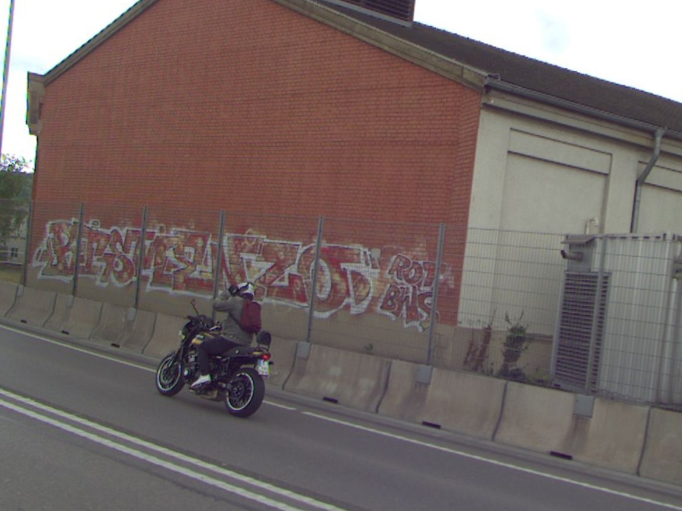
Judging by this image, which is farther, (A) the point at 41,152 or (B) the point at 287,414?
(A) the point at 41,152

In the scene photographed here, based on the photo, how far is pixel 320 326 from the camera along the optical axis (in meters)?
15.3

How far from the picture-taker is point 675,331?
10.2 metres

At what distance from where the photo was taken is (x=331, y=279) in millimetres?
15196

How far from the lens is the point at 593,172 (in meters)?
14.0

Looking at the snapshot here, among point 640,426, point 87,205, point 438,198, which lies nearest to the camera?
point 640,426

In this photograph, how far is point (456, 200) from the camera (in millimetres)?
13395

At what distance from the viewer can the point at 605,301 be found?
11.3 meters

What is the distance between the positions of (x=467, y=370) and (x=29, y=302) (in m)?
11.5

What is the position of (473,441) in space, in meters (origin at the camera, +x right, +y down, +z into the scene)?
(1.80, 2.43, 9.69)

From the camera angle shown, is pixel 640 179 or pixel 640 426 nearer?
pixel 640 426

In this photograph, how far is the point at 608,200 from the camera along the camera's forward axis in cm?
1408

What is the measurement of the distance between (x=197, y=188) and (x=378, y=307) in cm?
605

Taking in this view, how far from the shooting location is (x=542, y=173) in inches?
537

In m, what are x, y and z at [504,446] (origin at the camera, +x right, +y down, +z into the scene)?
(2.22, 2.48, 9.59)

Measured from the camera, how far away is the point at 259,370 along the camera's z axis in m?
9.21

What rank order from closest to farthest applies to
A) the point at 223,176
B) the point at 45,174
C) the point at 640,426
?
the point at 640,426, the point at 223,176, the point at 45,174

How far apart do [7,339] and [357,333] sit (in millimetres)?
6688

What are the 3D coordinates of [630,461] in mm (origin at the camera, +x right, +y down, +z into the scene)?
(3606, 2466, 8627)

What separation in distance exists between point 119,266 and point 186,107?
433 centimetres

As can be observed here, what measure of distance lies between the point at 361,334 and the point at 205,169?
6.02 meters

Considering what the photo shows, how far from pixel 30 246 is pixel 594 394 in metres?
14.4

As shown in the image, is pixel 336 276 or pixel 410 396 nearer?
pixel 410 396
